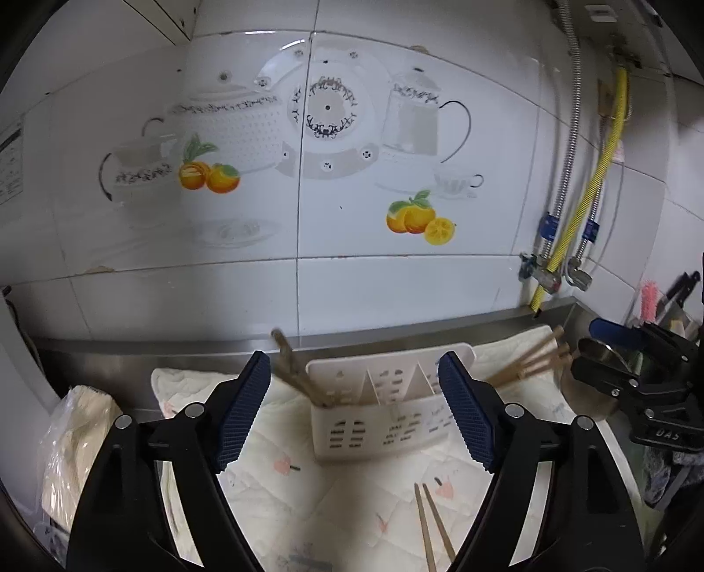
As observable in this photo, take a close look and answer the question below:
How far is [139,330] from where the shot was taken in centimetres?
27.5

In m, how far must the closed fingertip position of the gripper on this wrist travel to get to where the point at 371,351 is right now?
0.235

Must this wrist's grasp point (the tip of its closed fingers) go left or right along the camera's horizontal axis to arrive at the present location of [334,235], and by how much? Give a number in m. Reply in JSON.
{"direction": "left", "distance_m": 0.022}

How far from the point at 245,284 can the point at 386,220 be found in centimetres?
17.8

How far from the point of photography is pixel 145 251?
0.772 feet

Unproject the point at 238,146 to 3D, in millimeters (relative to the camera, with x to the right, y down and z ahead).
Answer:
(-112, -133, 219)

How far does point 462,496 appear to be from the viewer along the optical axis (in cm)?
24.8

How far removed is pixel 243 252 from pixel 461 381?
251mm

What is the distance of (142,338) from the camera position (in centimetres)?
28.1

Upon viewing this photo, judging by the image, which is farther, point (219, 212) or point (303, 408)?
point (303, 408)

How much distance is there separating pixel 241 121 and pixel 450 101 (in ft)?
0.752

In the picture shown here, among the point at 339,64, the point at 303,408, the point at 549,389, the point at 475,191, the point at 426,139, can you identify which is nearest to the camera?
the point at 339,64

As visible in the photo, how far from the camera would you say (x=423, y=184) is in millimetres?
292

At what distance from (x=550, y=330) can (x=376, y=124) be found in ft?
1.838

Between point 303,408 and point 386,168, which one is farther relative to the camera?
point 303,408

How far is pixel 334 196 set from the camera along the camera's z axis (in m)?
0.273

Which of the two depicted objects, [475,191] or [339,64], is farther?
[475,191]

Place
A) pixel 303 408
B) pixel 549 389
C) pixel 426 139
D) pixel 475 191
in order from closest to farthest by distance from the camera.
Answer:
pixel 426 139, pixel 475 191, pixel 303 408, pixel 549 389

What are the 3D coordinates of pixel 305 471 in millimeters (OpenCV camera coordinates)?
(-61, 234, 276)

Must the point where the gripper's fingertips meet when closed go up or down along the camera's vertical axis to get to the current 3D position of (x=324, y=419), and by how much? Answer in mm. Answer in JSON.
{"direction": "down", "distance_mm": 94}

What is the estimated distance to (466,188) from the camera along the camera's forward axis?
1.015 ft

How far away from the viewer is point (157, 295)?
263 mm

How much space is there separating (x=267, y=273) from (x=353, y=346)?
0.473ft

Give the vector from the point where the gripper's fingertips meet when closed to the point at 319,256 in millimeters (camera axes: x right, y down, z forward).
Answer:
(-40, -66, 172)

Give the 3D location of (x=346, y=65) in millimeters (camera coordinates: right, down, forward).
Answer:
(-8, -218, 205)

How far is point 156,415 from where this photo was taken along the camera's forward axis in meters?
0.301

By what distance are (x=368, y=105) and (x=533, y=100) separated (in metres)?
0.265
